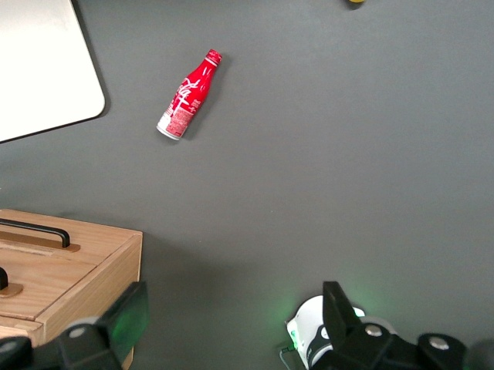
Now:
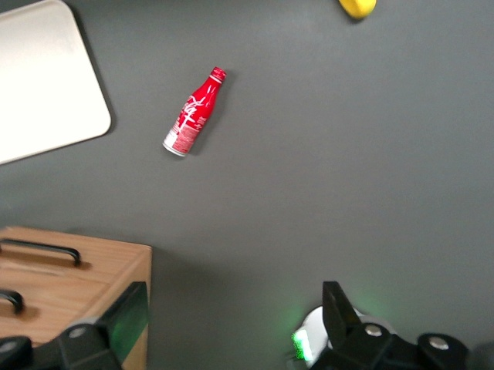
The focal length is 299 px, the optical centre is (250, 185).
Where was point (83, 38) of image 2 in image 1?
[78, 18]
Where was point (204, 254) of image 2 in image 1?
[196, 241]
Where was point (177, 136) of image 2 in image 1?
[171, 119]
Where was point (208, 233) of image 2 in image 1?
[200, 220]
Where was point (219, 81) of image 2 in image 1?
[215, 64]
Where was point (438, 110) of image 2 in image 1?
[436, 99]
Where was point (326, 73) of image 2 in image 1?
[323, 59]
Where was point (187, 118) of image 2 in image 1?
[182, 100]
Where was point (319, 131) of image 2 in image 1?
[315, 117]
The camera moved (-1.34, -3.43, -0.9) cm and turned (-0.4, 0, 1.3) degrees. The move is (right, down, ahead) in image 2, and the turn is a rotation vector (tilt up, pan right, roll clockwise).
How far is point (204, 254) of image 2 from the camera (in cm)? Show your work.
Match in image 1: (196, 241)
Lens distortion: small
Without the rotation = (196, 241) rotated by (0.4, 0, -1.3) degrees = (197, 240)
Disparity in y = 240 - 254 = -14 px
Pixels from centre = 240 - 185 = 55 px
Depth = (focal length × move down - pixels from centre × move ahead) / disparity = (299 × (-3.43) - 55 × (-0.9)) / (-14) = (-1025.57 - (-49.5)) / (-14) = -976.07 / (-14) = 69.7 cm
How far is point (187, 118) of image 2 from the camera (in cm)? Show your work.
Match in image 1: (182, 100)
Lens distortion: small
Without the rotation = (182, 100) rotated by (0.4, 0, -1.3) degrees = (180, 99)
Disparity in y = 99 - 118 = -19 px
Pixels from centre = 99 - 185 = -86 px
Depth = (focal length × move down - pixels from centre × move ahead) / disparity = (299 × (-3.43) - (-86) × (-0.9)) / (-19) = (-1025.57 - 77.4) / (-19) = -1102.97 / (-19) = 58.1 cm
